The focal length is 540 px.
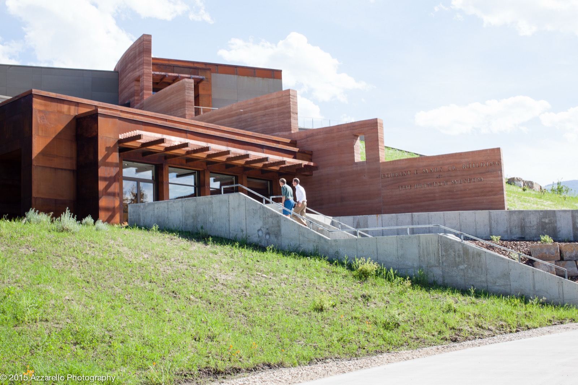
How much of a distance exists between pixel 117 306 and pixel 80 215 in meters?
9.69

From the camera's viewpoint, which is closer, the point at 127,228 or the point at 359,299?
the point at 359,299

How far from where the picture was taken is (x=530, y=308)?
463 inches

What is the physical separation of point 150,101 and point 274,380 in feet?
91.3

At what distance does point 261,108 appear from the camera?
27969 mm

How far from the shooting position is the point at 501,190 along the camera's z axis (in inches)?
826

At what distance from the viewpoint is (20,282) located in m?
9.85

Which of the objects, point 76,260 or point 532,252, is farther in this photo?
point 532,252

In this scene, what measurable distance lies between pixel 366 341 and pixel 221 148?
13.2 metres

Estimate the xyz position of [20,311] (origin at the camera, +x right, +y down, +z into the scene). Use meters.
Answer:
(-4.32, 1.92, 8.73)

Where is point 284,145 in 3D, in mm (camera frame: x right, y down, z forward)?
(-234, -2262, 26031)

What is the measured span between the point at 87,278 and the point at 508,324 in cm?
841

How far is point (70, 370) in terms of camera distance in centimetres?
741

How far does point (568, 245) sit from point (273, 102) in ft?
53.7

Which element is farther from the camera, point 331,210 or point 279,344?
point 331,210

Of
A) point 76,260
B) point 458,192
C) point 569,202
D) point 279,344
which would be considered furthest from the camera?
point 569,202

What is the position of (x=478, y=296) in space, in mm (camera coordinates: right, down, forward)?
(4388, 2413, 12562)

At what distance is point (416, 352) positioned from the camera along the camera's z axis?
9.20 m

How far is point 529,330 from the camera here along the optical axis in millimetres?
10758

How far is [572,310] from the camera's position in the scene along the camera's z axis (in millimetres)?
11938

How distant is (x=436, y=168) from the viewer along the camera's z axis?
22.4 metres

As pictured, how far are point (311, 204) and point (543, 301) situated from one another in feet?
46.6

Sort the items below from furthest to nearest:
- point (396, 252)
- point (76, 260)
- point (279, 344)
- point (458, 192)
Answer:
point (458, 192)
point (396, 252)
point (76, 260)
point (279, 344)
